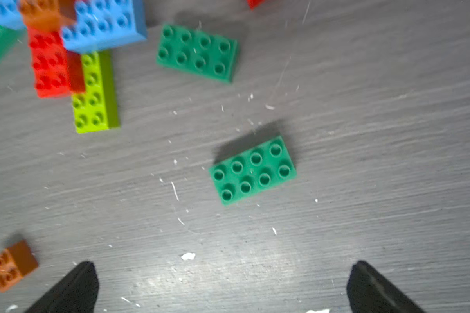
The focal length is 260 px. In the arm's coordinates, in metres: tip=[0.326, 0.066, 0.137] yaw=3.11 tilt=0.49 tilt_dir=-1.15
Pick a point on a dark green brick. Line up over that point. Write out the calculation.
Dark green brick: at (253, 170)
Spot straight below the gripper: (262, 190)
Offset right in the image ≈ -0.007 m
Offset up in the image ≈ 0.014 m
Image right, in the arm's axes = (cos(yaw), sin(yaw)) = (cos(3.11), sin(3.11)) = (-1.000, 0.032)
Image up, in the arm's axes = (-sin(yaw), cos(yaw)) = (-0.032, -1.000)
Move = offset right × image right + offset up × image up = -0.007 × (-1.000, 0.032) + 0.014 × (-0.032, -1.000) = (0.007, -0.014) m
New position = tip + move = (0.326, 0.066) + (0.007, -0.014) = (0.333, 0.052) m
Length of the move = √(0.007² + (-0.014)²) = 0.016 m
Lined up before the move (within 0.02 m)? 0.016 < 0.02, so yes
